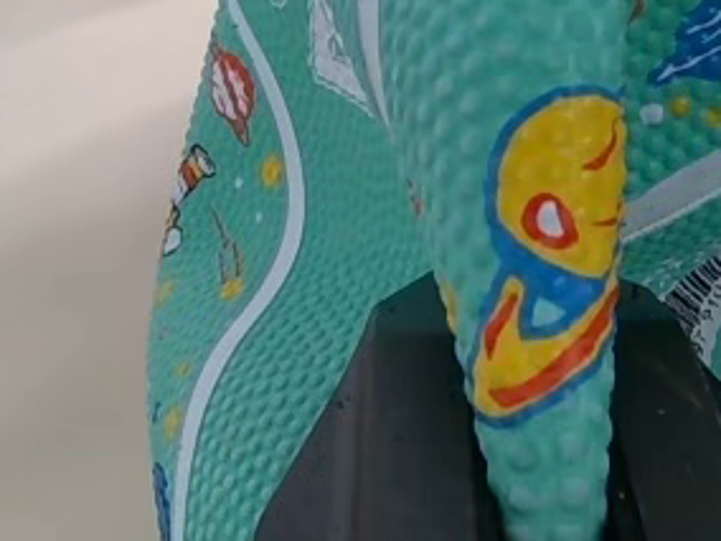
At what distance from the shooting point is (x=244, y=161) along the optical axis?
0.132m

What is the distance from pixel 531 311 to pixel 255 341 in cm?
6.1

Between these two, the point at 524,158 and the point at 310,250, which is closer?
the point at 524,158

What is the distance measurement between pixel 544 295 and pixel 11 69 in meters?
0.293

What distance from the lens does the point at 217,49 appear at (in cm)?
13.6

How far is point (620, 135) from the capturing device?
65mm

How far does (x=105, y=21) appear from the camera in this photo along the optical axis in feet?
1.094

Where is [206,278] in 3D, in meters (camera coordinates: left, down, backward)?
(0.020, 0.001, -0.135)

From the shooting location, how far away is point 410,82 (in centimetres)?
7.0

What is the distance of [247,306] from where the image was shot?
0.124 m

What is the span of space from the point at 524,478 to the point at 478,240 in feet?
0.049

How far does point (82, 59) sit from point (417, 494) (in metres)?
0.288

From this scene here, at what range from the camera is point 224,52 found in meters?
0.134

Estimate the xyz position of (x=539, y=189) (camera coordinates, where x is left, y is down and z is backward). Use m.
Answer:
(-0.011, -0.005, -0.063)

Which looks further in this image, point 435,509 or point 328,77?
point 328,77

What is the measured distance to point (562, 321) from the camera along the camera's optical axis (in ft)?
0.208

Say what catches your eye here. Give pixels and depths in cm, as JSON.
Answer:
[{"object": "ball", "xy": [712, 100], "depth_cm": 10.2}]

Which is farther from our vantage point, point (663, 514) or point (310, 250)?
point (310, 250)
